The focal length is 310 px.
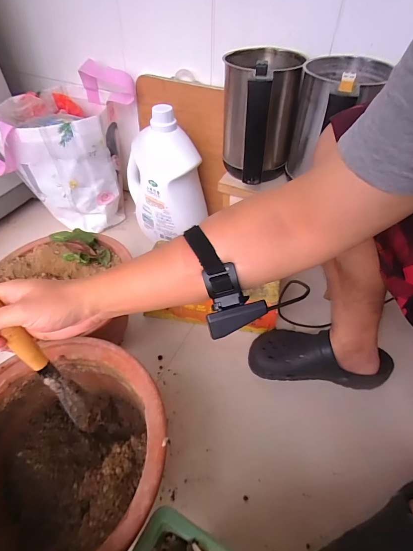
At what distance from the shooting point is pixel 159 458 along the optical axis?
37.5cm

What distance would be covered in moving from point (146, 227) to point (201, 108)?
347 millimetres

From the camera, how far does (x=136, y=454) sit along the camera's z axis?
1.489 feet

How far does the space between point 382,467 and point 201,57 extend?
141.1 centimetres

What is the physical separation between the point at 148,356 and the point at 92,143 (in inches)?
21.25

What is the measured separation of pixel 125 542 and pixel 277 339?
409 millimetres

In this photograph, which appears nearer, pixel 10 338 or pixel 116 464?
pixel 10 338

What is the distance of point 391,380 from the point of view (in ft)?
2.03

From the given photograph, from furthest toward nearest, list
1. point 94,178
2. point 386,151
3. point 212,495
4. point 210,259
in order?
point 94,178, point 212,495, point 210,259, point 386,151

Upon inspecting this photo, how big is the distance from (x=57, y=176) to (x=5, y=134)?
14.2 cm

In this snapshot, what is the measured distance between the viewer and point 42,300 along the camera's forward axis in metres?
0.32

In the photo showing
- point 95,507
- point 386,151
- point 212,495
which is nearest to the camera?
point 386,151

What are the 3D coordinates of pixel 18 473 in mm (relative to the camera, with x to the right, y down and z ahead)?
(-272, 284, 468)

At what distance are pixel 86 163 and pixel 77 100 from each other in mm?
239

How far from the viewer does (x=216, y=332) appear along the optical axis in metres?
0.35

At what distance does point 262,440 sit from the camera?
580 millimetres

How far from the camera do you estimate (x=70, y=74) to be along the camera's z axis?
1146mm

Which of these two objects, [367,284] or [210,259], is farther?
[367,284]

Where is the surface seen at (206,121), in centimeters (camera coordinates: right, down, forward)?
(0.0, -35.6, 69.3)

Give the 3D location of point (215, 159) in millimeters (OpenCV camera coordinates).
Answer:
(22, -298, 774)

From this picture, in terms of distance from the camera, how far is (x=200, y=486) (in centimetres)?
52.7

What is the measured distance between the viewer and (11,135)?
28.02 inches

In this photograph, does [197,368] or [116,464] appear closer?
[116,464]
